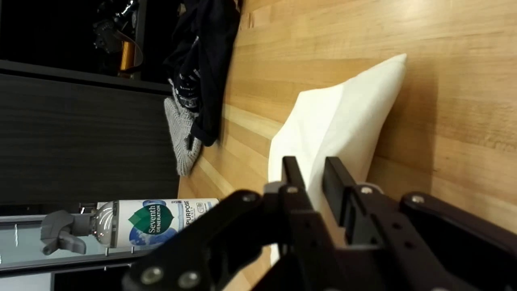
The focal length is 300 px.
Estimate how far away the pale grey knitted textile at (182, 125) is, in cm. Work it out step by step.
True size ≈ 15.4 cm
Opposite edges: (178, 103), (191, 168)
Apparent size = sqrt((191 - 178)^2 + (168 - 103)^2) = 66 px
Distance = focal length * true size / apparent size = 300 * 15.4 / 66 = 70.0 cm
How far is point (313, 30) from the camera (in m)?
0.326
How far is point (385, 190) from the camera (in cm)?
23.3
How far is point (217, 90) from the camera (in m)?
0.547
